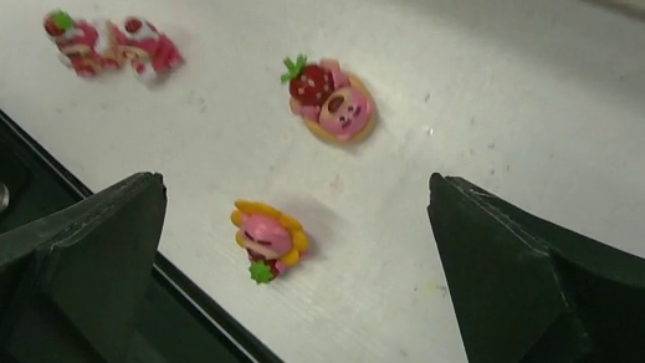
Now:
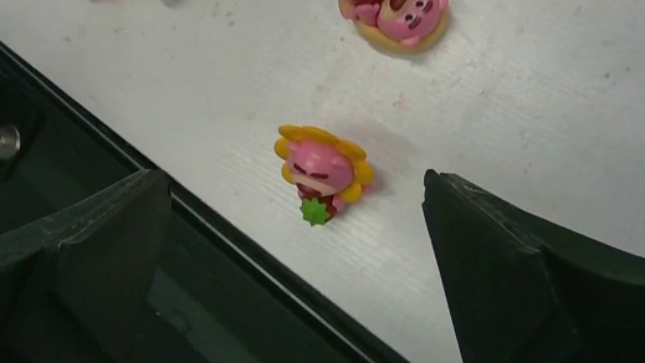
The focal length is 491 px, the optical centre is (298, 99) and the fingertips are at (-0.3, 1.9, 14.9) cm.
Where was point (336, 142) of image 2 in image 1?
[279, 216]
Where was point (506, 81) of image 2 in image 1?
[418, 171]
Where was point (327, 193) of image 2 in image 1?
[271, 257]
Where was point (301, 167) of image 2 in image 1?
[250, 234]
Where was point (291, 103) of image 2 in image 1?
[248, 179]
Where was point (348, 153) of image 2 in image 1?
[288, 225]
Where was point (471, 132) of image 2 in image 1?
[390, 211]
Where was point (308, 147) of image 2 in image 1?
[257, 219]
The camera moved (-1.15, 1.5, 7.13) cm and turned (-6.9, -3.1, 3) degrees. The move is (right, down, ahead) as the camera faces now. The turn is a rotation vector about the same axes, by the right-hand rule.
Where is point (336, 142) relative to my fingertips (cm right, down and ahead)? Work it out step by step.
In image 1: (279, 216)
Lens distortion: small
With the camera's turn undone = (279, 216) rotated by (6.9, 3.1, -3) degrees = (310, 155)
Disparity in x = 310 - 336 = -26 px
Pixels from centre = 310 - 298 = 12 px
Depth = (focal length * move right - pixels from centre * move ahead) / disparity = (491 * (-1.15) - 12 * 7.13) / (-26) = (-564.65 - 85.56) / (-26) = -650.21 / (-26) = 25.0 cm
Right of the camera = (x - centre x) * depth / focal length = (336 - 298) * 25.0 / 491 = 1.9 cm
Down from the camera = (y - centre y) * depth / focal length = (142 - 99) * 25.0 / 491 = 2.2 cm
From the fingertips = (right, down, depth) - fingertips = (1.9, 2.2, 25.0) - (-0.3, 1.9, 14.9) = (2.2, 0.3, 10.1) cm
Would the fingertips close on that exact spot? no
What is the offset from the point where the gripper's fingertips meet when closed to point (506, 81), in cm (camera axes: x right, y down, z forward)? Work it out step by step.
In image 1: (418, 171)
Lens distortion: small
With the camera's turn undone = (418, 171) rotated by (6.9, 3.1, -3) degrees = (447, 105)
Disparity in x = 447 - 506 = -59 px
Pixels from centre = 447 - 298 = 149 px
Depth = (focal length * move right - pixels from centre * move ahead) / disparity = (491 * (-1.15) - 149 * 7.13) / (-59) = (-564.65 - 1062.37) / (-59) = -1627.02 / (-59) = 27.6 cm
Right of the camera = (x - centre x) * depth / focal length = (506 - 298) * 27.6 / 491 = 11.7 cm
Down from the camera = (y - centre y) * depth / focal length = (81 - 99) * 27.6 / 491 = -1.0 cm
From the fingertips = (right, down, depth) - fingertips = (11.7, -1.0, 27.6) - (-0.3, 1.9, 14.9) = (12.0, -2.9, 12.7) cm
Would the fingertips close on that exact spot? no
